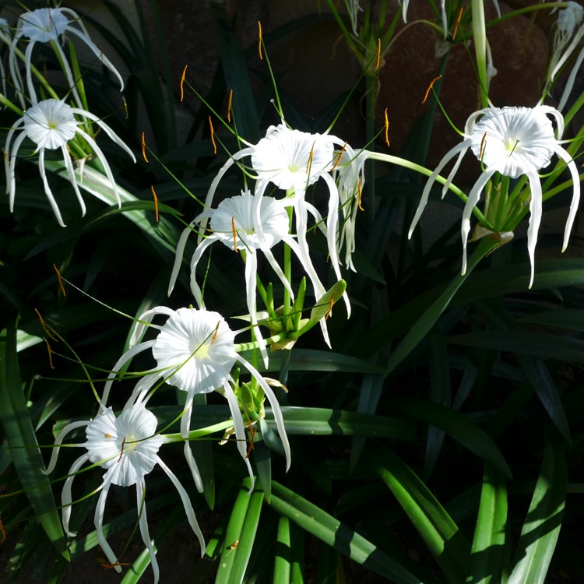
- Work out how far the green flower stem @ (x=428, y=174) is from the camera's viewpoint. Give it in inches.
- about 25.5in
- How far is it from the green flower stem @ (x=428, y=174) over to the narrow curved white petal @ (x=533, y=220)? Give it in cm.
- about 8.2cm
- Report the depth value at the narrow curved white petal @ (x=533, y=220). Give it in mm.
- about 594mm
